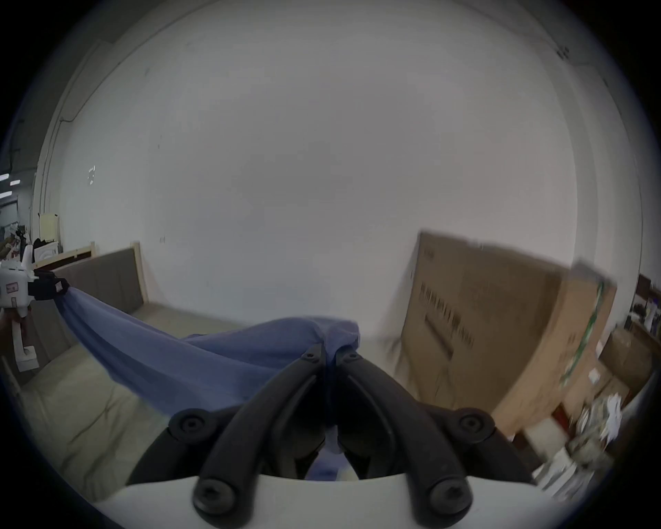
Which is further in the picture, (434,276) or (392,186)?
(392,186)

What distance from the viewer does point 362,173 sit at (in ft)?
2.23

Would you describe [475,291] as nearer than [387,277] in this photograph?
Yes

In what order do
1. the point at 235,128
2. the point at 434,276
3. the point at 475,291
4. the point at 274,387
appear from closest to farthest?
the point at 274,387 < the point at 475,291 < the point at 434,276 < the point at 235,128

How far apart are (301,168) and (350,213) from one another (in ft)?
0.85

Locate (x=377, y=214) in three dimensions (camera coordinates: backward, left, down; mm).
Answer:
(-712, -177, -190)

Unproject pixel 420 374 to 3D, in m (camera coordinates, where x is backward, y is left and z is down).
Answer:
(-0.538, -0.297, 0.364)

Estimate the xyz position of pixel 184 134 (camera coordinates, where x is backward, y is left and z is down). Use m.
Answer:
(-0.663, 0.749, -0.669)

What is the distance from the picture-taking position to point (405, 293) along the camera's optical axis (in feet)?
2.56

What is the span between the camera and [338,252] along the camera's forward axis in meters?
0.76

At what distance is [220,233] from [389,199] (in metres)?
0.72

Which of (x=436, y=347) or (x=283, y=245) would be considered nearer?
(x=436, y=347)

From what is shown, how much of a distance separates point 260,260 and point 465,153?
3.257 feet

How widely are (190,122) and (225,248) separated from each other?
0.72m

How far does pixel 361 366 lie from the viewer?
8.1cm

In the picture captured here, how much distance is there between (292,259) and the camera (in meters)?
0.78

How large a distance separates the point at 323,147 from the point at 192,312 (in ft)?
3.35

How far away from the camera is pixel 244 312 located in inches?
33.41

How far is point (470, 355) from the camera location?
0.32 meters

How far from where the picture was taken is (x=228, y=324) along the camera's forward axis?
81.9 centimetres

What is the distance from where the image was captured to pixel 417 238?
0.72 meters

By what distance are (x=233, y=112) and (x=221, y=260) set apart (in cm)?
68.9

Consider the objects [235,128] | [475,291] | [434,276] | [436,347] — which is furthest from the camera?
[235,128]
